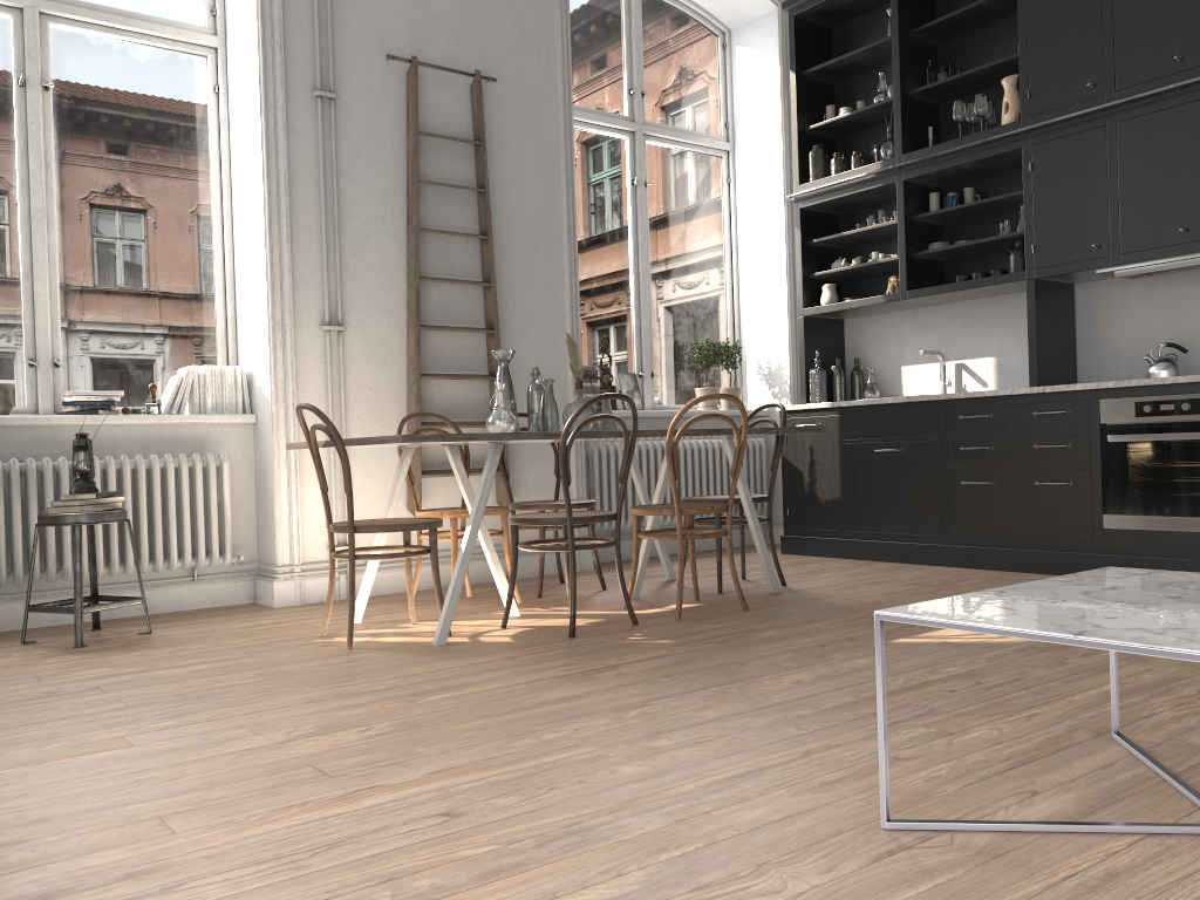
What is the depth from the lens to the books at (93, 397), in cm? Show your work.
Edge pixels: (62, 398), (122, 396)
Real span across the line of sight ≈ 27.7 cm
Span in the image = √((122 - 62)² + (398 - 396)²) = 60 px
Focal length ≈ 1040 px
Depth = focal length × real span / span in the image = 1040 × 27.7 / 60 = 480.1 cm
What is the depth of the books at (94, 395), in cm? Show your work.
Edge pixels: (64, 394), (124, 394)
Real span across the line of sight ≈ 28.0 cm
Span in the image = 124 - 64 = 60 px
Depth = focal length × real span / span in the image = 1040 × 28.0 / 60 = 485.3 cm
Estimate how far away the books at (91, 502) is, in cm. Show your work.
Edge pixels: (50, 503), (124, 502)
Real span across the line of sight ≈ 30.6 cm
Span in the image = √((124 - 50)² + (503 - 502)²) = 74 px
Depth = focal length × real span / span in the image = 1040 × 30.6 / 74 = 430.1 cm
